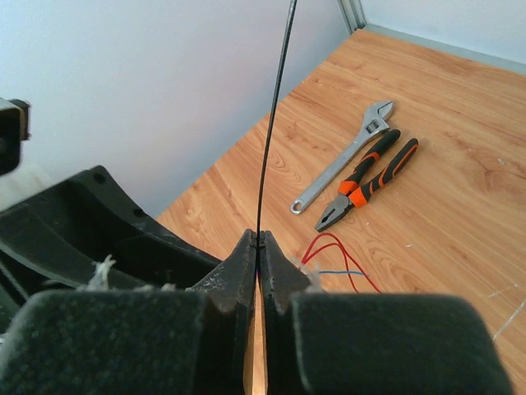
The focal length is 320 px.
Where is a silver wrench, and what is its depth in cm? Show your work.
Pixel: (379, 111)
Endpoints: (309, 205), (391, 101)
Size in the image = √((391 − 309)² + (205 − 101)²) = 132 px
Physical size ≈ 22.2 cm
Depth = focal length × physical size ÷ size in the image = 320 × 22.2 ÷ 132 = 53.8 cm
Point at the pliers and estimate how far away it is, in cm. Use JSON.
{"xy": [353, 195], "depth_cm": 47.3}
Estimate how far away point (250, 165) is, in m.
0.651
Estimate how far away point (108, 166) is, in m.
0.659
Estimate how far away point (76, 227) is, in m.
0.184
